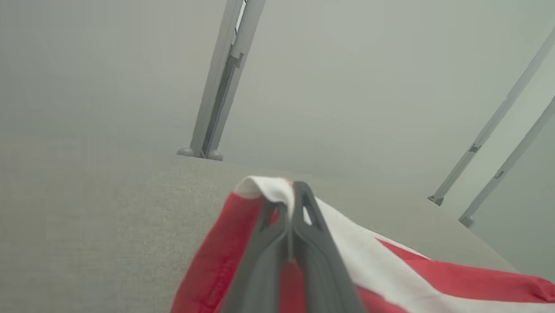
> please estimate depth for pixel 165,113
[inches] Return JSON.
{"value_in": 25.2}
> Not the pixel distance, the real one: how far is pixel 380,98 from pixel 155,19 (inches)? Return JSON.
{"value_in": 24.1}
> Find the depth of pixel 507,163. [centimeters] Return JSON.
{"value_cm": 95.2}
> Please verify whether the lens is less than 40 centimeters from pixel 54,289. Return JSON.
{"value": true}
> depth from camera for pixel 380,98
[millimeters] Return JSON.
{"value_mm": 807}
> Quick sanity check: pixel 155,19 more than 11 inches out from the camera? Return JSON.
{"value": true}
